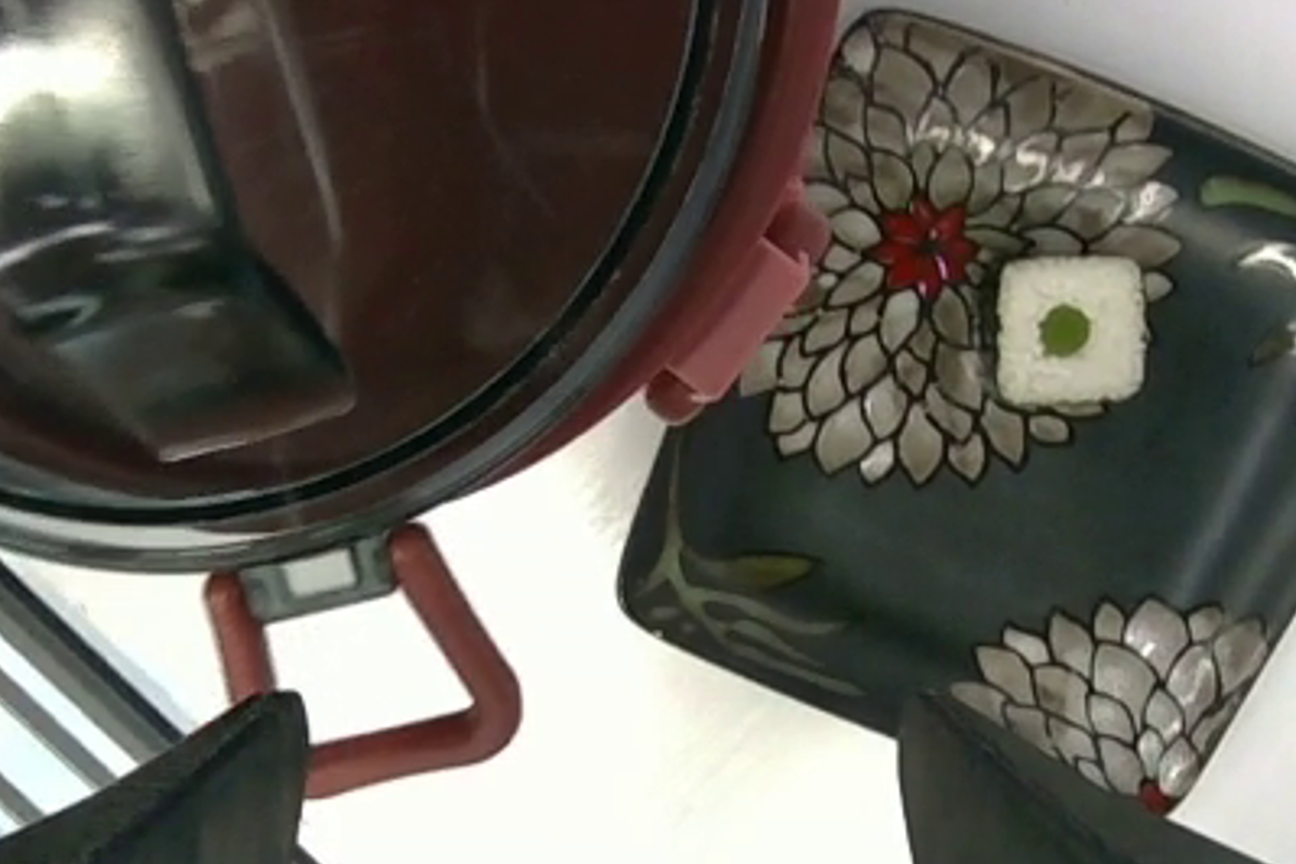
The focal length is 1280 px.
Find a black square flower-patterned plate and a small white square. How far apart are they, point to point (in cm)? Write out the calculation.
Black square flower-patterned plate: at (865, 531), depth ≈ 39.2 cm
Small white square: at (1073, 319), depth ≈ 35.3 cm
Gap across the image ≈ 7.7 cm
Depth gap = 39.2 − 35.3 = 3.9 cm
Total distance = √(gap across the image² + depth gap²) = √(7.7² + 3.9²) = 8.6 cm
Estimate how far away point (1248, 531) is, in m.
0.38
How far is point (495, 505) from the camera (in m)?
0.40
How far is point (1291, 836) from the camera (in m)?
0.42
